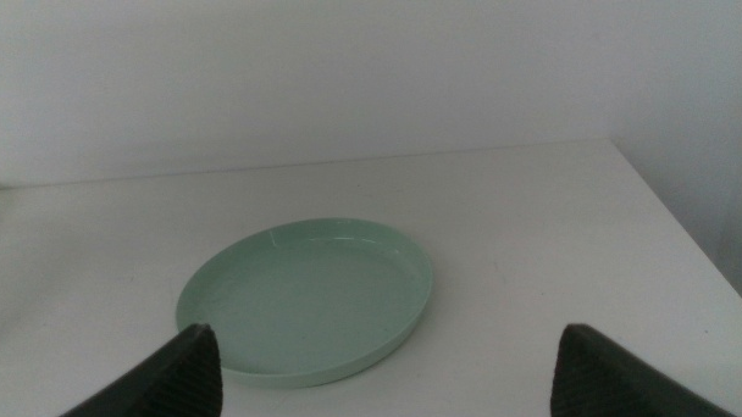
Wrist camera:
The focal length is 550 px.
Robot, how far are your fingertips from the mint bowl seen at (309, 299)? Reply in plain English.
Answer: The separation between the fingertips and the mint bowl seen at (309, 299) measures 11.5 inches.
